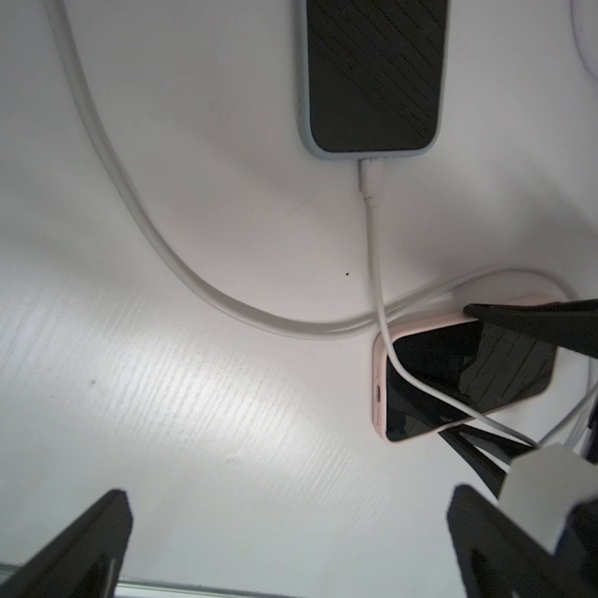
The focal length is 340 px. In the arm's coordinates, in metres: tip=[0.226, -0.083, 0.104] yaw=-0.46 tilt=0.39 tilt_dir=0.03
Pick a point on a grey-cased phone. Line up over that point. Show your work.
Grey-cased phone: pixel (374, 78)
Where the gripper would land: (234, 357)
Offset right in the image ≈ 0.071 m
Offset up in the image ≈ 0.127 m
Image right, in the arm's axes = (cos(yaw), sin(yaw)) = (cos(-0.46), sin(-0.46)) = (0.896, -0.444)
Image up, in the arm's axes = (-sin(yaw), cos(yaw)) = (0.444, 0.896)
Move = offset right × image right + offset up × image up = 0.071 × (0.896, -0.444) + 0.127 × (0.444, 0.896) = (0.120, 0.082) m
Goal = tip + move = (0.226, -0.083) + (0.120, 0.082) = (0.346, -0.001) m
Distance to move = √(0.120² + 0.082²) = 0.145 m
Lined up before moving (within 0.02 m)? 0.145 ≥ 0.02, so no
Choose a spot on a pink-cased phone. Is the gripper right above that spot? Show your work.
Pink-cased phone: pixel (511, 383)
Where the gripper would land: (234, 357)
Offset right in the image ≈ 0.200 m
Offset up in the image ≈ -0.046 m
Image right, in the arm's axes = (cos(yaw), sin(yaw)) = (cos(-0.46), sin(-0.46)) = (0.896, -0.444)
Image up, in the arm's axes = (-sin(yaw), cos(yaw)) = (0.444, 0.896)
Move = offset right × image right + offset up × image up = 0.200 × (0.896, -0.444) + (-0.046) × (0.444, 0.896) = (0.159, -0.130) m
Goal = tip + move = (0.226, -0.083) + (0.159, -0.130) = (0.385, -0.213) m
Distance to move = √(0.159² + (-0.130)²) = 0.205 m
Lined up (within 0.02 m)? 0.205 ≥ 0.02, so no
